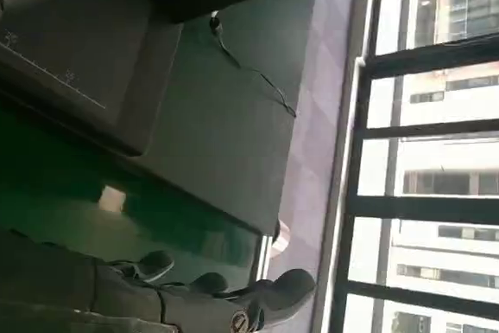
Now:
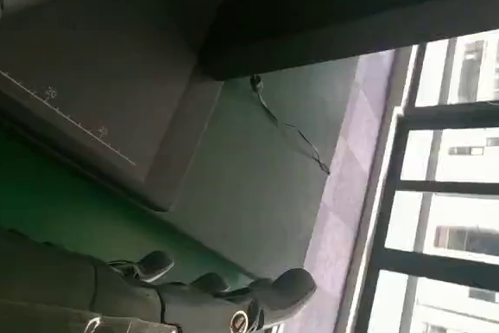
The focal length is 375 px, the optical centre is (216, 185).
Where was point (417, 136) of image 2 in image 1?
[379, 84]
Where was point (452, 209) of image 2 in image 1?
[417, 153]
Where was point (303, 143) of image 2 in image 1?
[267, 86]
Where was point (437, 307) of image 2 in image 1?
[410, 246]
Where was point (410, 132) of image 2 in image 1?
[373, 81]
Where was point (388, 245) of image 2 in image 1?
[360, 193]
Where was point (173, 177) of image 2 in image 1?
[143, 121]
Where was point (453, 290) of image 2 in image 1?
[424, 230]
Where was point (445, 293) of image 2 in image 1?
[416, 234]
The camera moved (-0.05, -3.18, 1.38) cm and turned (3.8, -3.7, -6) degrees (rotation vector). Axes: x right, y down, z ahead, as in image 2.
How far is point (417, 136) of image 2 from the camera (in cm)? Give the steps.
Match in image 1: (379, 84)
Lens distortion: small
With the camera's turn undone = (379, 84) rotated by (-3.8, 3.7, 6) degrees = (415, 127)
Parallax in y = 127 - 136 = -9 px, too small to triangulate
Depth by eye ≈ 145.8 cm
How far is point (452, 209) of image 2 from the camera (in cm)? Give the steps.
Match in image 1: (417, 153)
Lens distortion: small
With the camera's turn undone = (417, 153) rotated by (-3.8, 3.7, 6) degrees = (450, 200)
Parallax in y = 200 - 209 = -9 px, too small to triangulate
Depth by eye ≈ 135.6 cm
